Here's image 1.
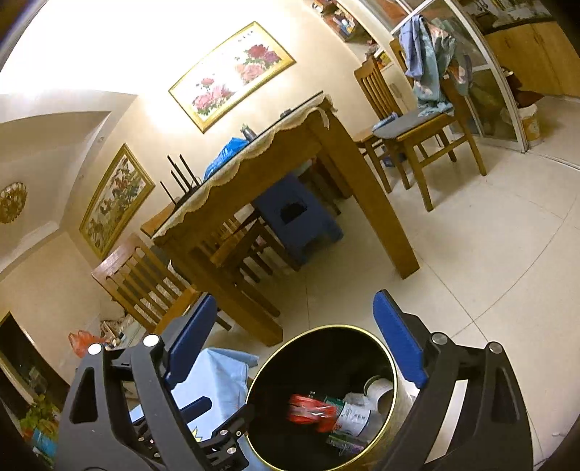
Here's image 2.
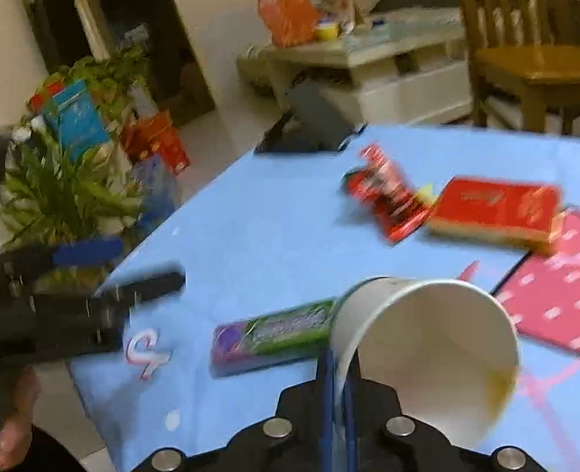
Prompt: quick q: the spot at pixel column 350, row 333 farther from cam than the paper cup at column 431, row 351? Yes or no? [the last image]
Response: no

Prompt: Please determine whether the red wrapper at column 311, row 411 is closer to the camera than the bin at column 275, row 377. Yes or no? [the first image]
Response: yes

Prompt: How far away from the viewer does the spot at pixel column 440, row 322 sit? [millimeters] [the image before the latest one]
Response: 576 mm

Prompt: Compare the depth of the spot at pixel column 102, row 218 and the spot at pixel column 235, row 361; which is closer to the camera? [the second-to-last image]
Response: the spot at pixel column 235, row 361

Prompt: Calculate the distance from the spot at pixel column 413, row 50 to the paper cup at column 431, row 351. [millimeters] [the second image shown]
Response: 1434 mm

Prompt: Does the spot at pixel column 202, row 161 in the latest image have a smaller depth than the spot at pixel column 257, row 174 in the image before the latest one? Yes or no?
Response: no

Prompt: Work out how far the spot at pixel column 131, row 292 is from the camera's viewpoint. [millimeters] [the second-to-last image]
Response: 1010 mm

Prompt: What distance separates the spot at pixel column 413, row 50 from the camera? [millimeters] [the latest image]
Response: 1249 mm

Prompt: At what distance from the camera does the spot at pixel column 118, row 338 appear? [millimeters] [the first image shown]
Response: 1319 mm

